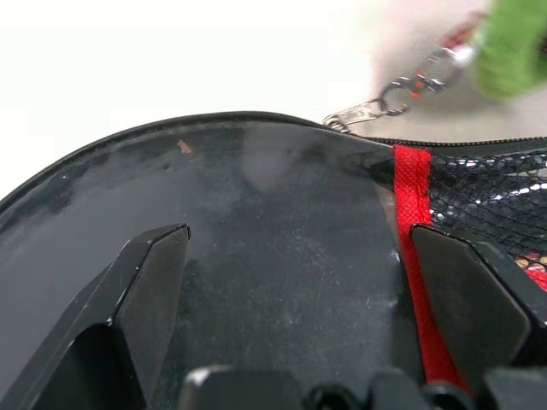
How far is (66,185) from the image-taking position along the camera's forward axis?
125mm

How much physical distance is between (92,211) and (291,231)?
7.2 cm

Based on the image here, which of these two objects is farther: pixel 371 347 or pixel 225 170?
pixel 225 170

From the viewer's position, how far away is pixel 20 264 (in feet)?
0.37

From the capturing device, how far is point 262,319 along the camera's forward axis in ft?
0.33

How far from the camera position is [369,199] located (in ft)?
0.38

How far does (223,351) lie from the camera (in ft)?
0.31

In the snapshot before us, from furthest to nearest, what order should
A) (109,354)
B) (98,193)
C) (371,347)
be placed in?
(98,193) → (371,347) → (109,354)

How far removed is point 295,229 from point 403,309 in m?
0.04

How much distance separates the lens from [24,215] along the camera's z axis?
120 millimetres

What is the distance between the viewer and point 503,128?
13.2 cm

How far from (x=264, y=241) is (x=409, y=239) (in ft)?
0.15

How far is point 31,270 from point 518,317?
0.447 ft

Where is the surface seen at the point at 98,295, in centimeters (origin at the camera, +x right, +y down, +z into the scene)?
(-3.3, 1.7, 6.3)

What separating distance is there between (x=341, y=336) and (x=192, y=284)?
4.7 centimetres

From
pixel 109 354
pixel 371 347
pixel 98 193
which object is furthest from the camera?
pixel 98 193

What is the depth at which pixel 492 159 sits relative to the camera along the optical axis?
0.341 feet

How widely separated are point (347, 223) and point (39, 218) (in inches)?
4.29

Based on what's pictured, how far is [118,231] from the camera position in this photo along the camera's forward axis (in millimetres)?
117

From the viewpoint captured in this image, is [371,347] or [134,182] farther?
[134,182]

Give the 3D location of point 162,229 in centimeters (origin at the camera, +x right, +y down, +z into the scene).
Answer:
(-3.3, 0.7, 9.8)

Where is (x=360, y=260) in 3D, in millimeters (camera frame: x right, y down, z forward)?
(27, 17, 105)

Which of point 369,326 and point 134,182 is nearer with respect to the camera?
point 369,326
